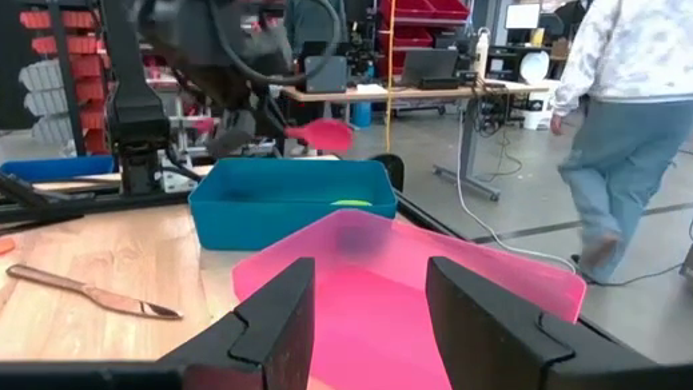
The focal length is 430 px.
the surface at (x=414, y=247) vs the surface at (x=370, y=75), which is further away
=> The surface at (x=370, y=75)
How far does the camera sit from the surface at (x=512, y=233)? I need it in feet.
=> 8.5 ft
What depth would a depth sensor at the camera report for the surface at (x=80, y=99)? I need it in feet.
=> 7.4 ft
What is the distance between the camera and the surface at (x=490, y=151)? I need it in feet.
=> 13.3 ft
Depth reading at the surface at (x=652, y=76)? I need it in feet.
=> 5.0 ft
